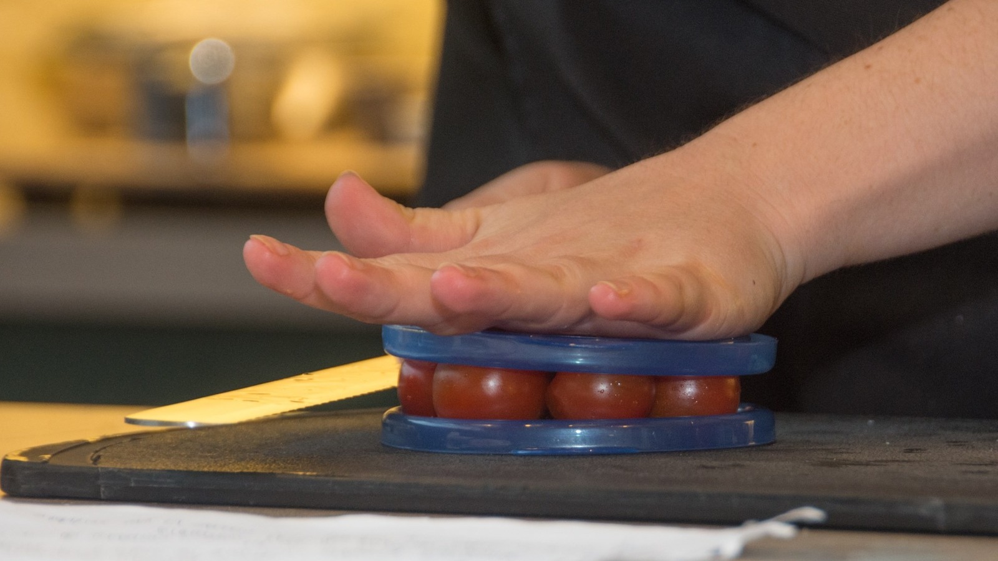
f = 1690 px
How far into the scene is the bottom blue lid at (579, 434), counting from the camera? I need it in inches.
roughly 18.1 in

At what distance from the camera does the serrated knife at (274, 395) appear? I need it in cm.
roughly 53.5 cm

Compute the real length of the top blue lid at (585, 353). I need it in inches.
roughly 4.2 in

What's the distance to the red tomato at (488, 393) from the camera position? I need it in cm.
roughly 47.0 cm

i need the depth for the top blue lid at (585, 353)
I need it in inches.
roughly 18.2 in

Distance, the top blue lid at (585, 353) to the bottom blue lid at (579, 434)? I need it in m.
roughly 0.022 m

